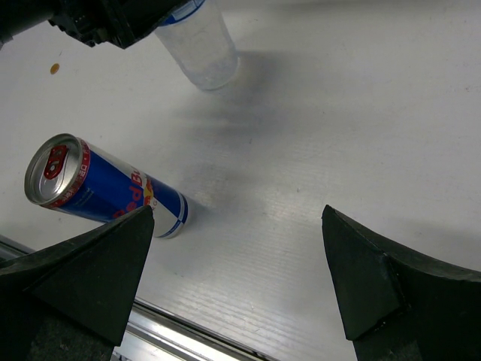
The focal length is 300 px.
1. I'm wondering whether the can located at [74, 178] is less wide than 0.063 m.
Yes
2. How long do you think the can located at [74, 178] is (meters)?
Best guess, 0.136 m.
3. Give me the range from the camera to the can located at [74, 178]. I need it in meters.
0.189 m.
